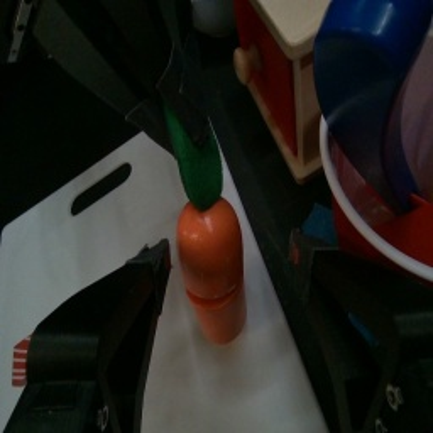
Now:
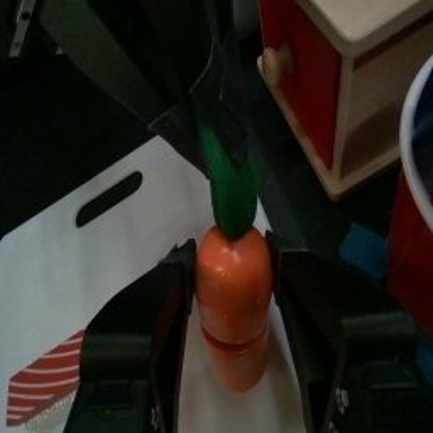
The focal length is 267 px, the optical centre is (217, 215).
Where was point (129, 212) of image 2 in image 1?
[119, 200]
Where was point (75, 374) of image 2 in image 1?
hidden
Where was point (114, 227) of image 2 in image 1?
[105, 214]
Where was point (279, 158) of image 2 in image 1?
[254, 147]
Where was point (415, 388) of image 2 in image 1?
on the gripper
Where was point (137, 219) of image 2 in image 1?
[126, 206]
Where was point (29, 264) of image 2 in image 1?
[29, 251]
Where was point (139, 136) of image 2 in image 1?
[128, 130]
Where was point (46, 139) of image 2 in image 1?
[42, 136]
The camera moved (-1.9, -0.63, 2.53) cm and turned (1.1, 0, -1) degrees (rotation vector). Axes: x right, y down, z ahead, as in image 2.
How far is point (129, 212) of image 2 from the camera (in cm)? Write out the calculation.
In image 1: (119, 200)
Lens distortion: small
With the camera's turn undone = (119, 200) rotated by (-1.1, 0, 1) degrees = (119, 203)
Parallax in x = 119 − 129 = -10 px
Pixels from centre = 119 − 217 = -98 px
Depth = (focal length × move right − pixels from centre × move ahead) / parallax = (267 × (-1.9) − (-98) × 2.53) / (-10) = (-507.3 − (-247.94)) / (-10) = -259.36 / (-10) = 25.9 cm
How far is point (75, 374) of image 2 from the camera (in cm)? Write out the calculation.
In image 1: hidden, so can't triangulate
Depth ≈ 17.4 cm
